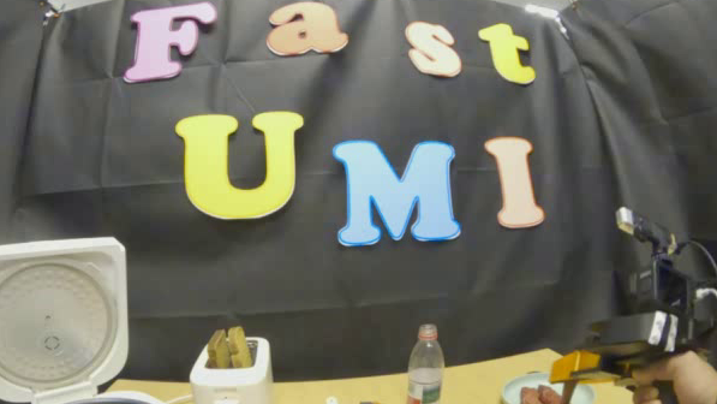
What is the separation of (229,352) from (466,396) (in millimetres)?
532

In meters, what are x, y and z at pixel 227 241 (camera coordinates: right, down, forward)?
(-0.338, 0.113, 0.945)

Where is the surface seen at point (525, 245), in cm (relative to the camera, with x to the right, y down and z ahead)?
(51.3, 13.1, 108.0)

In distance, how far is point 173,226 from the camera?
0.913 m

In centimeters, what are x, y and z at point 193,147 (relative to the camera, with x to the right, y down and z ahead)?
(-43.2, -17.7, 95.0)

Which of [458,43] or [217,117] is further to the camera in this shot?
[458,43]

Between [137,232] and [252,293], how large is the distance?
365 millimetres

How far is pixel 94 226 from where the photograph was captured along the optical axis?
0.850 metres

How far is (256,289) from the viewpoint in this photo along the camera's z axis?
3.109ft

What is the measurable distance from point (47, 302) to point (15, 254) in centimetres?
9.9

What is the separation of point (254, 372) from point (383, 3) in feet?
4.095

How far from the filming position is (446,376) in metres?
0.850

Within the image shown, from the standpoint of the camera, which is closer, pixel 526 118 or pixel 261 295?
pixel 261 295

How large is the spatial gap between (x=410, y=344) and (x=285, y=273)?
1.383ft

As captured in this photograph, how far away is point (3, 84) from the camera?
717 mm

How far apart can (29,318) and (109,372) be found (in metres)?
0.186

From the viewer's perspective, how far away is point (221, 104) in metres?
0.991

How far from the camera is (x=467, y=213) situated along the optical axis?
106.8 centimetres

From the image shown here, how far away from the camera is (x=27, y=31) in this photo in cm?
79.3

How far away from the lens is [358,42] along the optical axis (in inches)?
42.84

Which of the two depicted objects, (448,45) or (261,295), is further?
(448,45)
